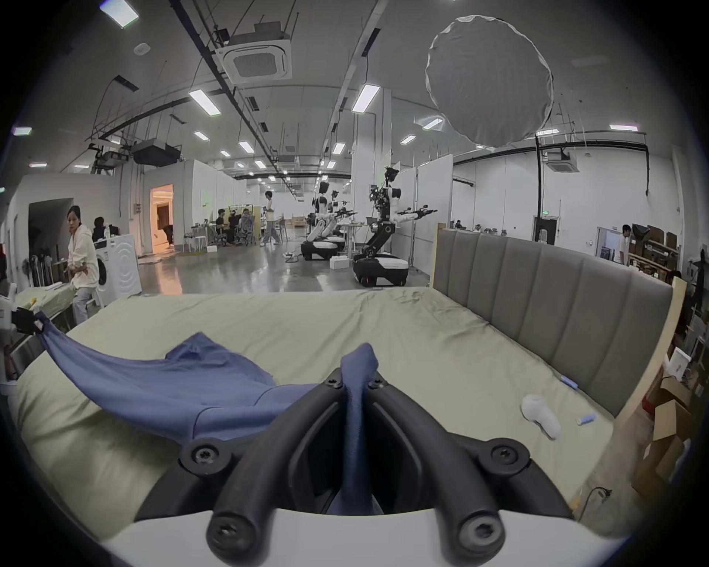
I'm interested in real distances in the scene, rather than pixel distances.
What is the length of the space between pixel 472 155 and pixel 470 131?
341.69 inches

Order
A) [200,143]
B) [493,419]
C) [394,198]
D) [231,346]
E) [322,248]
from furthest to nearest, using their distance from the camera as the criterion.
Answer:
1. [200,143]
2. [322,248]
3. [394,198]
4. [231,346]
5. [493,419]

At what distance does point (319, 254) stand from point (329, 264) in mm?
340

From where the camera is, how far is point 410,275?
3261 mm

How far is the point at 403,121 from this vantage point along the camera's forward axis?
631.3 centimetres

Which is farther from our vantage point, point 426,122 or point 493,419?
point 426,122

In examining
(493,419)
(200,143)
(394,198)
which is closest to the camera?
(493,419)

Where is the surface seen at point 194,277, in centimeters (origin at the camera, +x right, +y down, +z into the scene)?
(-271.3, -11.9, 288.7)

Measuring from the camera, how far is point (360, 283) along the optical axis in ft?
8.87

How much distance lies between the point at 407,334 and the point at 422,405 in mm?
304

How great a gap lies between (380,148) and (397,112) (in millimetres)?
2293

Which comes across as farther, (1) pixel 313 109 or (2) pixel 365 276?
(1) pixel 313 109

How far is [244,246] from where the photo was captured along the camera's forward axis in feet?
20.06

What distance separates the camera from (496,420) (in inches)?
12.27

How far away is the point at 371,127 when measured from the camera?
5.24 m

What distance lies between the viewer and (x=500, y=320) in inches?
26.28

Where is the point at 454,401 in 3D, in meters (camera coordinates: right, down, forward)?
(0.219, 0.259, 0.382)

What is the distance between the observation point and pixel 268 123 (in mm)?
6202

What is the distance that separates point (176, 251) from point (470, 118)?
778.4 centimetres

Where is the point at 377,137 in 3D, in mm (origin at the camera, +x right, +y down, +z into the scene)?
(690, -4453, 5367)

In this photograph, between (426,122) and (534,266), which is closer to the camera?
(534,266)

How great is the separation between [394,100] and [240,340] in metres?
8.00

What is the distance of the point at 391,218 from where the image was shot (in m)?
2.41
